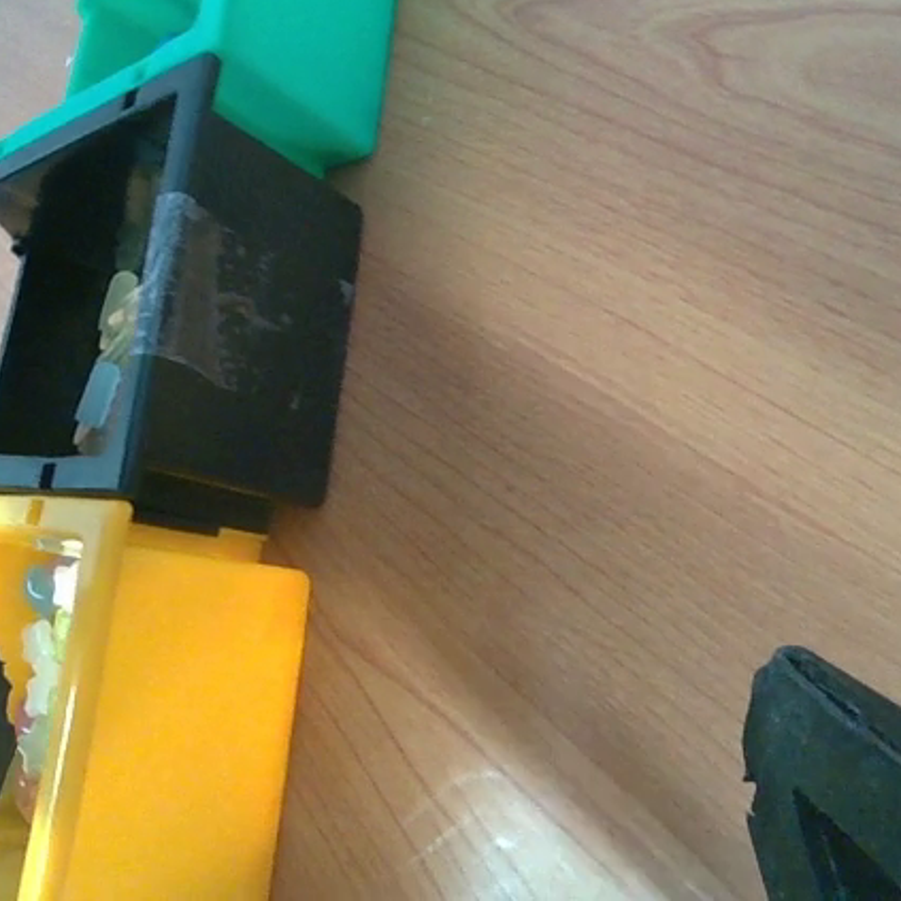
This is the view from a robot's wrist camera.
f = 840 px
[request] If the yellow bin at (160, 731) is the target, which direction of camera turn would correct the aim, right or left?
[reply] left
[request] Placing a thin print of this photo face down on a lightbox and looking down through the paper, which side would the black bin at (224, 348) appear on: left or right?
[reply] right
